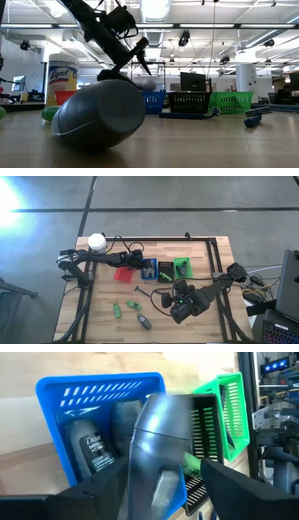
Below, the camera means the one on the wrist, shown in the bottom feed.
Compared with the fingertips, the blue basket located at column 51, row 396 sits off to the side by 81 mm to the left.
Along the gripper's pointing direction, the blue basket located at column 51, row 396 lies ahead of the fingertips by 14 mm.
